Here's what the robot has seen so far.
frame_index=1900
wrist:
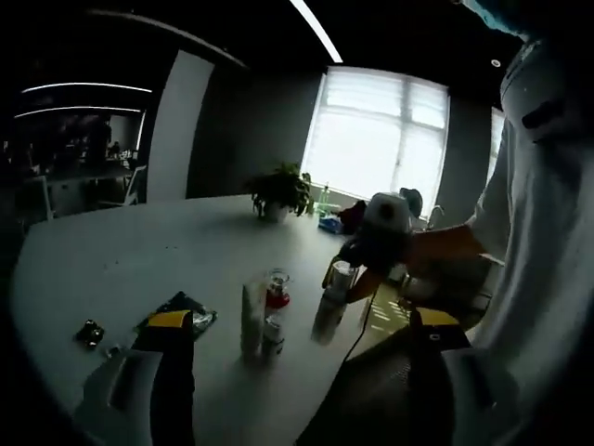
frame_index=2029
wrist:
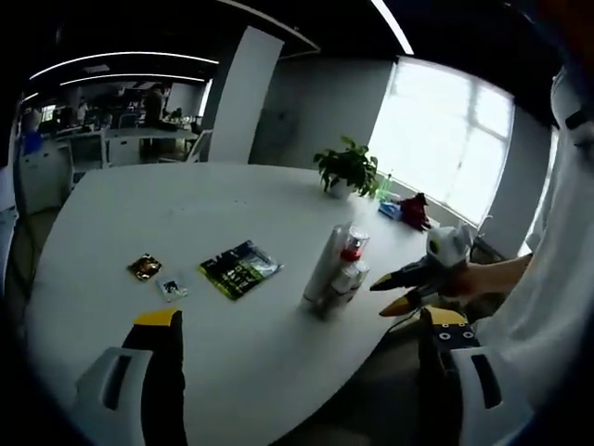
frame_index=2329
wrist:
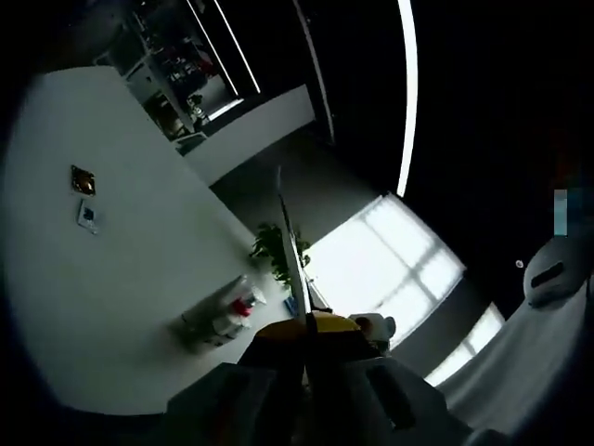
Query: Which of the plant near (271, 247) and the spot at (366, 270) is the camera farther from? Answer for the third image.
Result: the spot at (366, 270)
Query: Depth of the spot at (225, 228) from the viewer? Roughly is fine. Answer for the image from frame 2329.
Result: 106 cm
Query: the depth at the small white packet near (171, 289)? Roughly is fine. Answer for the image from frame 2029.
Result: 28 cm
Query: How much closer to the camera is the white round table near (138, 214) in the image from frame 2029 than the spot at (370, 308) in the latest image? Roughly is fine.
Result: 174 cm
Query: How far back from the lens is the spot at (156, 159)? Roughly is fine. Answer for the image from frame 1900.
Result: 207 cm
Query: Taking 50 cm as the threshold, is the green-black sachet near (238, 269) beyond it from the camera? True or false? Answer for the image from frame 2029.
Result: false
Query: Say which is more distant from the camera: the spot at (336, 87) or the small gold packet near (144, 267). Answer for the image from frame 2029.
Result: the spot at (336, 87)
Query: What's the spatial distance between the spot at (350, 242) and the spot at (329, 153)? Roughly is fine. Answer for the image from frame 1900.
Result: 235 cm
